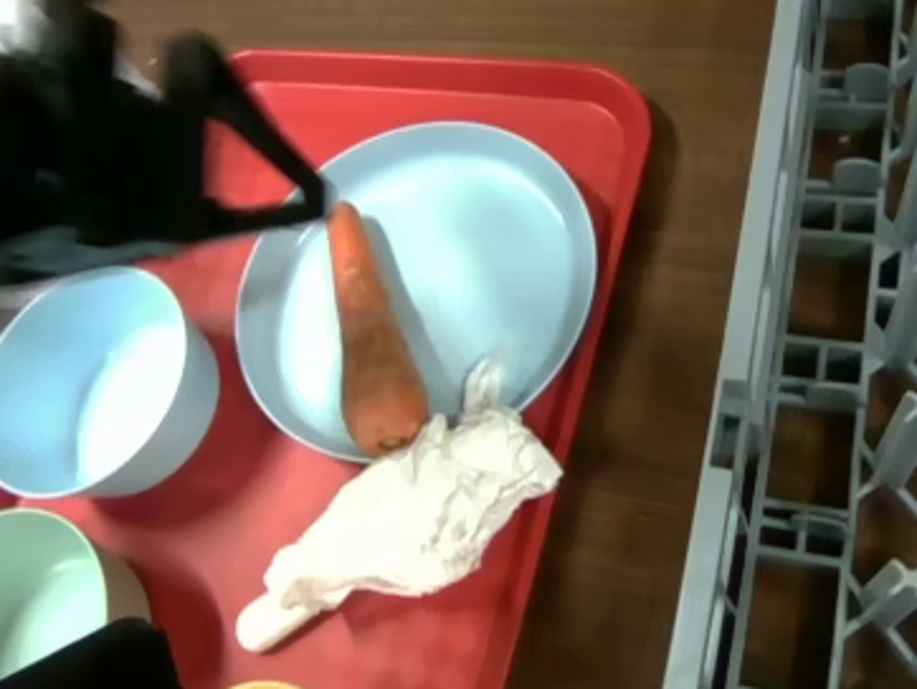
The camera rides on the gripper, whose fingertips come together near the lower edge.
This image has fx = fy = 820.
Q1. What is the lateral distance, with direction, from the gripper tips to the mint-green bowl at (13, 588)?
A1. 25.7 centimeters left

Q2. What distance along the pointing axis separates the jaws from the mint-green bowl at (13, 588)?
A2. 23.2 centimeters

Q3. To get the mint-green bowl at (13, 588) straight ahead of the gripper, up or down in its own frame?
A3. down

